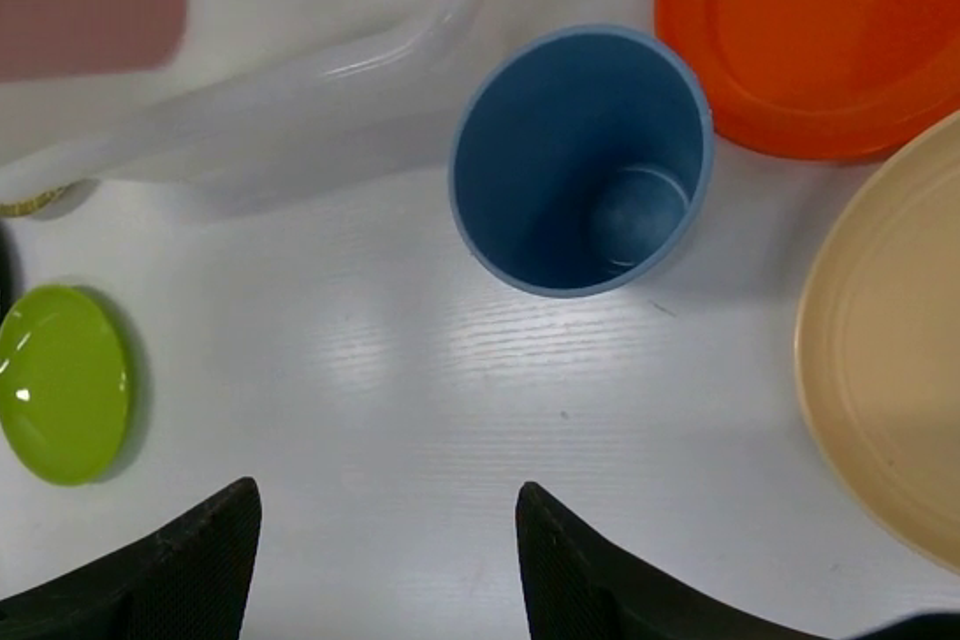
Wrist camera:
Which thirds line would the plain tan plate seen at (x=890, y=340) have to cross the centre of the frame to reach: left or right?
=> left
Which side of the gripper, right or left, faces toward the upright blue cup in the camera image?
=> right
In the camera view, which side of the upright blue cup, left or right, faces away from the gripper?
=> right
